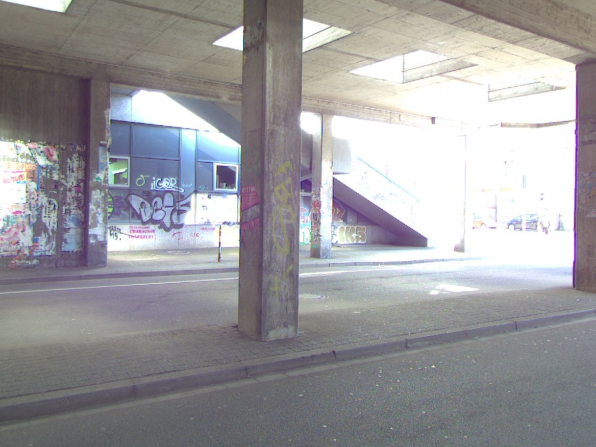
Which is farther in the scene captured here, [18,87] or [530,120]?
[530,120]

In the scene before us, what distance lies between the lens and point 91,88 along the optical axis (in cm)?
1180

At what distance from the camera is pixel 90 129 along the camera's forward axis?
11.8 meters

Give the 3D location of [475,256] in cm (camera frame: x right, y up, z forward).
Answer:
(595, -108, 1751)

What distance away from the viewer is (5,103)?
1090 cm

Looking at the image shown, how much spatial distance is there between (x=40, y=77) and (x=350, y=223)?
13633 millimetres

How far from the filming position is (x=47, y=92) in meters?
11.4

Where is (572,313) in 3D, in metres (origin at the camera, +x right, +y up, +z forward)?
(3.92, -1.23, 7.56)

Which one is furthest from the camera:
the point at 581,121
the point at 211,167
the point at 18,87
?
the point at 211,167

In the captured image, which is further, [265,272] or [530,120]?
[530,120]

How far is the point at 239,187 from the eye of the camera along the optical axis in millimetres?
5477

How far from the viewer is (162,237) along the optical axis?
16820 mm

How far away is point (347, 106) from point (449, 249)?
22.3ft

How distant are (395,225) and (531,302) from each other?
14123 mm

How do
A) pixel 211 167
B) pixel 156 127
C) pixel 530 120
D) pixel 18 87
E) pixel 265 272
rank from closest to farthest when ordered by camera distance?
1. pixel 265 272
2. pixel 18 87
3. pixel 156 127
4. pixel 211 167
5. pixel 530 120

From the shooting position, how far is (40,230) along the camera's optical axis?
11.4 m

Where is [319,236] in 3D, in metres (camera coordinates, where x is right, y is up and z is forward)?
(0.64, -0.39, 16.04)

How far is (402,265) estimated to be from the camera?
14.1 m

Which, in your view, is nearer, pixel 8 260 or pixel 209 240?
pixel 8 260

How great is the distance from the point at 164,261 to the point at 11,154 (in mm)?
4462

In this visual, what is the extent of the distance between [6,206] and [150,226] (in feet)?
19.0

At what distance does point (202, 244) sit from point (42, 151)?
7.04 meters

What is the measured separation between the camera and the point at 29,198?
37.0ft
